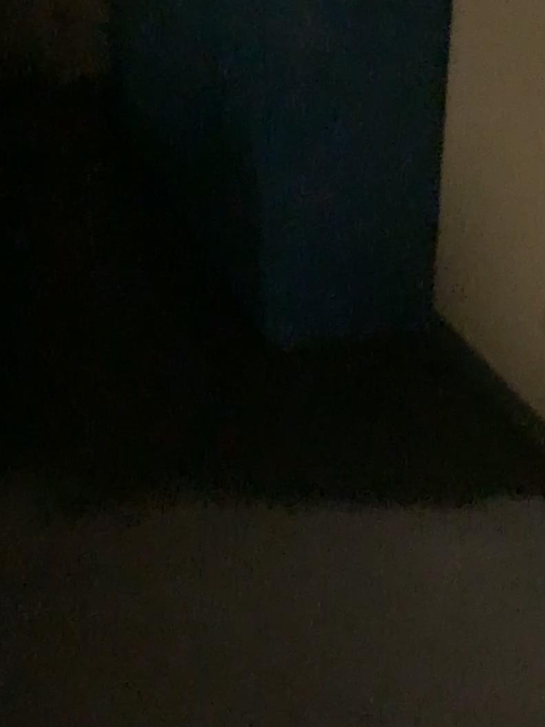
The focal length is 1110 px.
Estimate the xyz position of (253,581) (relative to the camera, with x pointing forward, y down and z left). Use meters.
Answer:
(2.24, 0.45, 0.04)

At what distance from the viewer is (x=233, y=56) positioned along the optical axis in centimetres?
303

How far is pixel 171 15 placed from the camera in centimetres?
347

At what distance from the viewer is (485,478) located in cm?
253

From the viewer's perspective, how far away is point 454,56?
2.85 meters

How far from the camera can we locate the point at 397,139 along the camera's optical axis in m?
2.98

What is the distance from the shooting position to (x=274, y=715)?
1.90m

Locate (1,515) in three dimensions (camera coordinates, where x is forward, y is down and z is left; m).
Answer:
(2.47, 0.34, 0.60)

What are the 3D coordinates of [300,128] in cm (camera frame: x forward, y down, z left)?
(288, -60, -7)

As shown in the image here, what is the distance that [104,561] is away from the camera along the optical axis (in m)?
2.31

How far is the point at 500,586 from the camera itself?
86.4 inches

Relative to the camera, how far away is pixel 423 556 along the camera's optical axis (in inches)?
90.5
